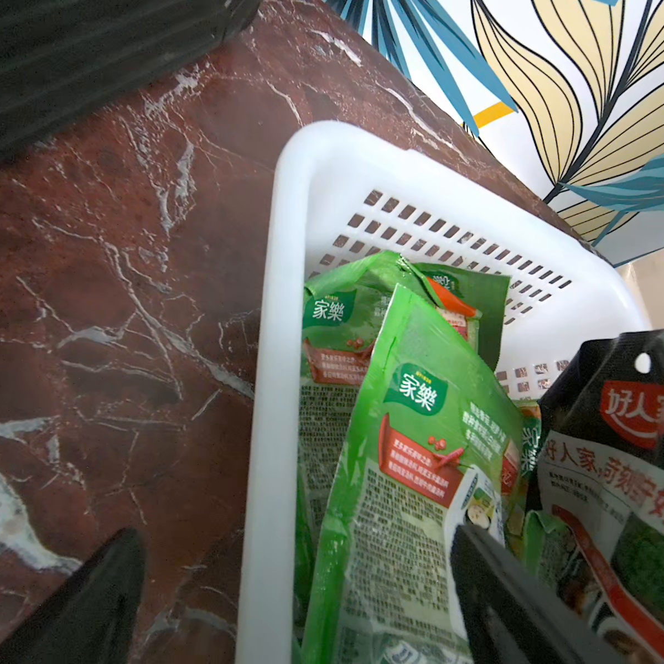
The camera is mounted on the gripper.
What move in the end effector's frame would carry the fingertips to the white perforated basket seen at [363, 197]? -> Right by 3.0 cm, up by 6.2 cm, forward by 11.7 cm
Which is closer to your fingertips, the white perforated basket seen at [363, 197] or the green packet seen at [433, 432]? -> The green packet
